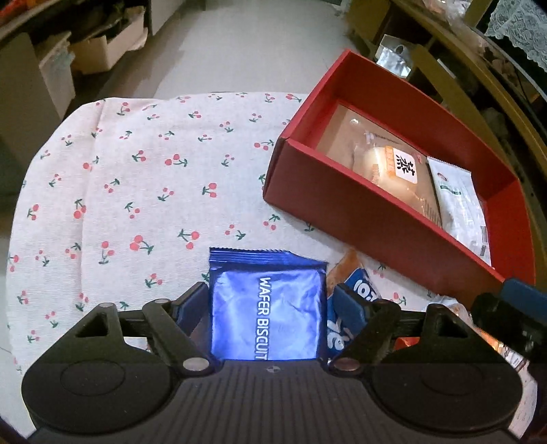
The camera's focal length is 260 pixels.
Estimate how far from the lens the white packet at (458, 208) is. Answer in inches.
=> 8.7 in.
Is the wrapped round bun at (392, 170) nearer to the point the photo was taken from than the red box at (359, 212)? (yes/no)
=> No.
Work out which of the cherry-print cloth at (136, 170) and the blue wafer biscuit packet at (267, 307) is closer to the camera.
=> The blue wafer biscuit packet.
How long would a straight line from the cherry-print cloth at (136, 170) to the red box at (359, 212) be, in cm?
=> 17.3 cm.
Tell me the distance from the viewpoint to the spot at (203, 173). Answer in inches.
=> 7.8 in.
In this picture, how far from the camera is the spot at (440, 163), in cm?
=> 25.8 cm.
